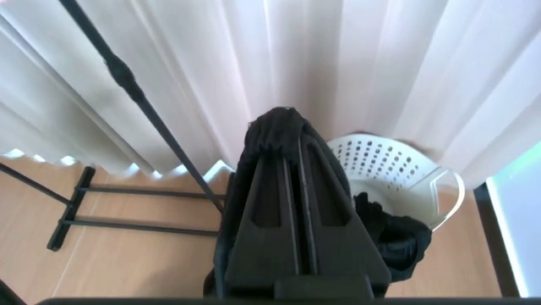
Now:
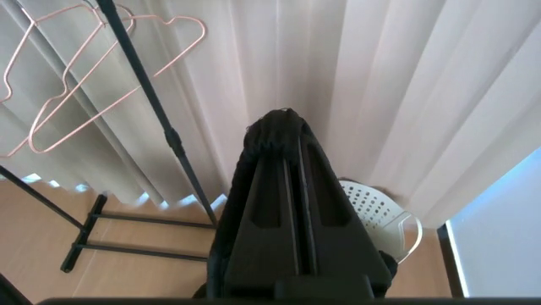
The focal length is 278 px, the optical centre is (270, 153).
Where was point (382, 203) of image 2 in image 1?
[409, 159]
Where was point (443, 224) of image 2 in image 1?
[482, 183]
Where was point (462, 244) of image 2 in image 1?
[510, 205]
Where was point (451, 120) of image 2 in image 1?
[520, 28]
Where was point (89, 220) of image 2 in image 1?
[76, 194]
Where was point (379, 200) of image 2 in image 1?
[405, 155]
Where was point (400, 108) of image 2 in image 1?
[442, 14]
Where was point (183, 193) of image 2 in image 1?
[175, 163]
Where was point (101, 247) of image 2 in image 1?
[90, 223]
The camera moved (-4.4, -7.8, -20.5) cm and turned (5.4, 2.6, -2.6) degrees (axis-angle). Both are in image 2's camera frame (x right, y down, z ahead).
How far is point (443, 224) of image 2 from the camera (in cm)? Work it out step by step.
Same point in image 1: (482, 183)
Lens distortion: small
With the camera's turn undone = (482, 183) rotated by (-5.4, -2.6, 2.6) degrees = (464, 218)
Parallax in x = 464 - 443 = 21 px
Pixels from centre = 464 - 270 = 194 px
Depth = (focal length * move right - pixels from centre * move ahead) / parallax = (278 * (-4.4) - 194 * (-20.5)) / 21 = (-1223.2 - (-3977)) / 21 = 2753.8 / 21 = 131.1 cm
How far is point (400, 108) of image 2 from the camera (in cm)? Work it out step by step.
Same point in image 1: (442, 14)
Lens distortion: small
With the camera's turn undone = (442, 14) rotated by (-5.4, -2.6, 2.6) degrees = (424, 55)
Parallax in y = 55 - 108 = -53 px
Pixels from centre = 55 - 153 = -98 px
Depth = (focal length * move down - pixels from centre * move ahead) / parallax = (278 * (-7.8) - (-98) * (-20.5)) / (-53) = (-2168.4 - 2009) / (-53) = -4177.4 / (-53) = 78.8 cm
